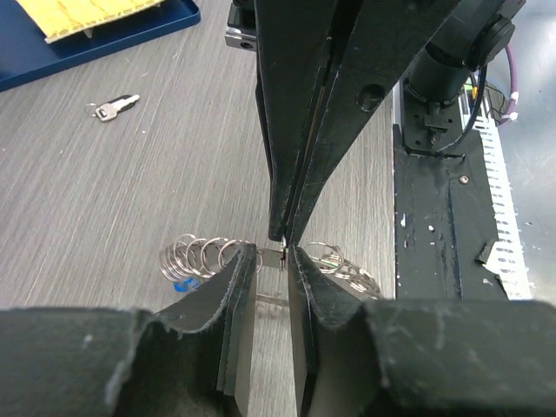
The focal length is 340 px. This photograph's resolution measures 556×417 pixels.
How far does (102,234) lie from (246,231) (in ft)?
0.460

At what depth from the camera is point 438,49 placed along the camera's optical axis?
1.190ft

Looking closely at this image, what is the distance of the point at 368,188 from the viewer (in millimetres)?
367

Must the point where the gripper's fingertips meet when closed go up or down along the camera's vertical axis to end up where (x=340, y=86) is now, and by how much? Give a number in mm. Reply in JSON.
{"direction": "up", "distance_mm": 56}

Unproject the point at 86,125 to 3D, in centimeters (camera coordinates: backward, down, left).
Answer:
(-39.3, -9.9, 22.4)

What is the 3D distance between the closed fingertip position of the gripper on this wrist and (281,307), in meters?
0.170

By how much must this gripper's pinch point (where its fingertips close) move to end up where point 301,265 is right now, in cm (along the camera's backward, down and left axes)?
(3.5, 0.0, -1.1)

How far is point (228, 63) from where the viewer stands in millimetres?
448

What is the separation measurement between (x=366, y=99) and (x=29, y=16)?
53.3 cm

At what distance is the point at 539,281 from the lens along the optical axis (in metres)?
0.324

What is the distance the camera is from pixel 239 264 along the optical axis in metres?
0.115

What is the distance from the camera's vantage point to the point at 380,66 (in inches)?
3.84

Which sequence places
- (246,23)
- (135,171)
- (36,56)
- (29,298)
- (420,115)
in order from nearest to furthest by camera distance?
1. (246,23)
2. (29,298)
3. (135,171)
4. (420,115)
5. (36,56)

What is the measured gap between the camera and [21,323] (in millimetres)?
33

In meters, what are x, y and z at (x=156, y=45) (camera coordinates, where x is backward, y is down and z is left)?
(-0.460, -0.224, 0.166)

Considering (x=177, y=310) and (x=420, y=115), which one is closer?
(x=177, y=310)

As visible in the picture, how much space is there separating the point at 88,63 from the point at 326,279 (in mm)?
477

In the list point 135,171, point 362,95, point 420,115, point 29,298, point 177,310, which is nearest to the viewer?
point 177,310

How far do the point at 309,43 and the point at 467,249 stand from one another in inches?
12.32

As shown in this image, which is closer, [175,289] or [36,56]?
[175,289]

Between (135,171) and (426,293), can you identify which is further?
(135,171)

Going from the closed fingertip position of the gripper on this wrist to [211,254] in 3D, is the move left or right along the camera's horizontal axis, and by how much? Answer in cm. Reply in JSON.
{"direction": "left", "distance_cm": 6.0}

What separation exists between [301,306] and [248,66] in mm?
425

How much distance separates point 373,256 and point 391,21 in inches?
10.65

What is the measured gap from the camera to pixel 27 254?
320mm

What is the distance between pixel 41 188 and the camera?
352 millimetres

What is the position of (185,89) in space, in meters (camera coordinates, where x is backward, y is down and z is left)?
(-0.424, -0.150, 0.116)
